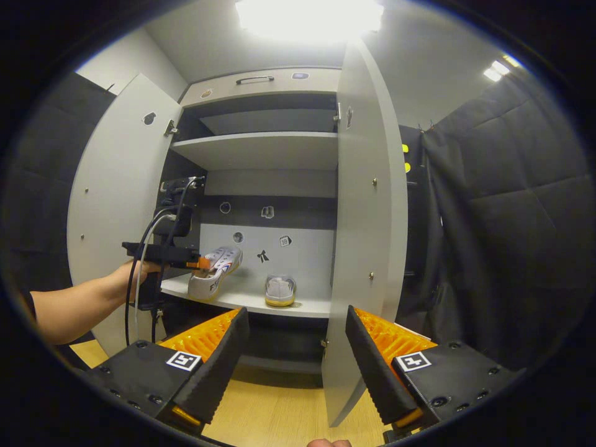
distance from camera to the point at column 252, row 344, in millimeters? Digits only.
460
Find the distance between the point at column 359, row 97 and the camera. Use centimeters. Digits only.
20.7
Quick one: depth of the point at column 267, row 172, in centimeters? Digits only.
69.7
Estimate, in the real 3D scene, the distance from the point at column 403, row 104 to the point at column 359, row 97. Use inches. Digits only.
49.3
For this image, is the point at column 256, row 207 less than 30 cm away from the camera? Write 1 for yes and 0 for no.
0
